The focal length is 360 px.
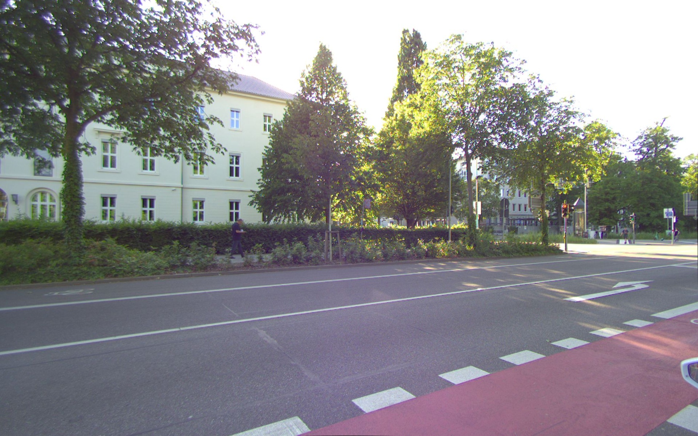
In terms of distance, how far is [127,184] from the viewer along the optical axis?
2810cm

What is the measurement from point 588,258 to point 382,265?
9619 millimetres

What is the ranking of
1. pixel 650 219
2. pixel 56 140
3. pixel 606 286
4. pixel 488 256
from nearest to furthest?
pixel 606 286 → pixel 56 140 → pixel 488 256 → pixel 650 219

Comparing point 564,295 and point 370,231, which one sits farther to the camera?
point 370,231

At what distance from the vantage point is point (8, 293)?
7.88 meters

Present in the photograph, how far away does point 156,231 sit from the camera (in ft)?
53.1

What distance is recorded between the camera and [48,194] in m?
26.0

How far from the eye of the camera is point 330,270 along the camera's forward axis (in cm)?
1199

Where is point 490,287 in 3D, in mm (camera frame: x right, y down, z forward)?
(3211, 1478, 8242)

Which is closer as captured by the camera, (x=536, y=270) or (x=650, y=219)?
(x=536, y=270)

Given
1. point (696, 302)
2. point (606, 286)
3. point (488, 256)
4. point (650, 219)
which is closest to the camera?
point (696, 302)

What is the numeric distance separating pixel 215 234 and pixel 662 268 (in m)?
17.9

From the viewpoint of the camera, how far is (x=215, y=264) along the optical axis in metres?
12.3

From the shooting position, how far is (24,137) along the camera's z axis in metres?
11.7

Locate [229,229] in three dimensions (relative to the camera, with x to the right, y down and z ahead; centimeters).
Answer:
(-543, 35, 1588)

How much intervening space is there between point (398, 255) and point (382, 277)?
6297 millimetres

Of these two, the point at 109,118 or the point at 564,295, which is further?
the point at 109,118

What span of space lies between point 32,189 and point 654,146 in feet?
235

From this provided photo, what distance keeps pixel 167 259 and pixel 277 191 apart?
13.1 metres

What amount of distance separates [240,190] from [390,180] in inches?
585

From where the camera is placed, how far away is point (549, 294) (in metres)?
7.54

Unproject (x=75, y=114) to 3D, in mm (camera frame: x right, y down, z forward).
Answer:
(-9653, -3546, 12496)

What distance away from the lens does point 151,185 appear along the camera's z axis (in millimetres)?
28923
